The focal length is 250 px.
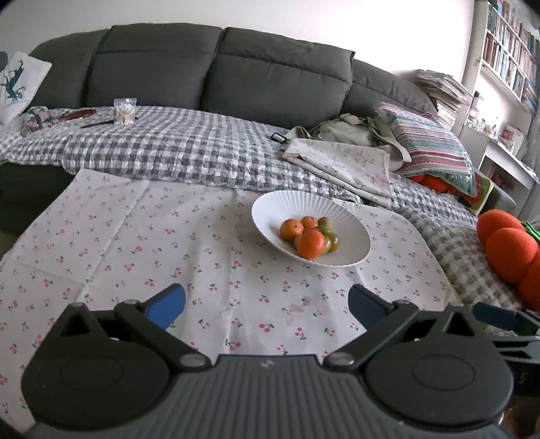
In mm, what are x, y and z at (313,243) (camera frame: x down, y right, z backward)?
(23, 64, -345)

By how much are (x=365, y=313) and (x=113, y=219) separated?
1.363 feet

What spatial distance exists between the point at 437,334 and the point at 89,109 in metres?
1.211

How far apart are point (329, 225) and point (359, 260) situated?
4.17 inches

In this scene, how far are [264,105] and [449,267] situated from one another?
2.760 feet

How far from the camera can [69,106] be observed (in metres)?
0.795

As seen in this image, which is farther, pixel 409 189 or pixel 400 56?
pixel 400 56

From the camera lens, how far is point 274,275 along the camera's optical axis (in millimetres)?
360

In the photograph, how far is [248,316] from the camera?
0.955ft

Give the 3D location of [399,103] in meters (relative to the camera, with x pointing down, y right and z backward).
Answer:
(-0.582, 0.627, -0.965)

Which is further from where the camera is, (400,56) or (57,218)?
(400,56)

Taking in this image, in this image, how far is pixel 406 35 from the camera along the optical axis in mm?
957

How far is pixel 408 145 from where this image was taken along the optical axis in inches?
27.17

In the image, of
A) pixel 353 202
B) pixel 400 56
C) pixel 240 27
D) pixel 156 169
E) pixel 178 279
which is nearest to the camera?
pixel 178 279

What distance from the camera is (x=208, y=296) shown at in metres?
0.303

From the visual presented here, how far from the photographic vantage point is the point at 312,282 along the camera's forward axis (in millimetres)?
360

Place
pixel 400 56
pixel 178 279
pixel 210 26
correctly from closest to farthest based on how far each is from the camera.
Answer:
pixel 178 279, pixel 210 26, pixel 400 56

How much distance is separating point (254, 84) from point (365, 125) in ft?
1.514

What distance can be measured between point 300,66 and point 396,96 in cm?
48.1

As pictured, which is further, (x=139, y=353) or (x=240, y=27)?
(x=240, y=27)

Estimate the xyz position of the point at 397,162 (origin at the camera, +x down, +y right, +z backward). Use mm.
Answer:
(-200, 405, -688)

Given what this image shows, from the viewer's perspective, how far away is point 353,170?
2.168ft

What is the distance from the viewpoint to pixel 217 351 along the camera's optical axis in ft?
0.800
